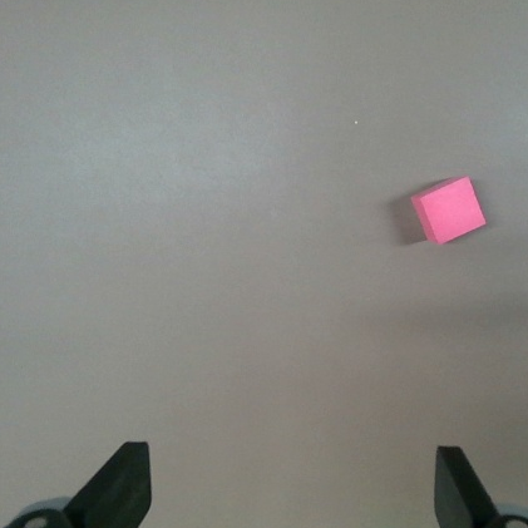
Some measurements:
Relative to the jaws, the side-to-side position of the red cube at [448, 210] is 6 in to the right.
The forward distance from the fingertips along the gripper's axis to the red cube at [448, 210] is 16 in.
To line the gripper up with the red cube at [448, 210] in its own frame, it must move 5 in up.
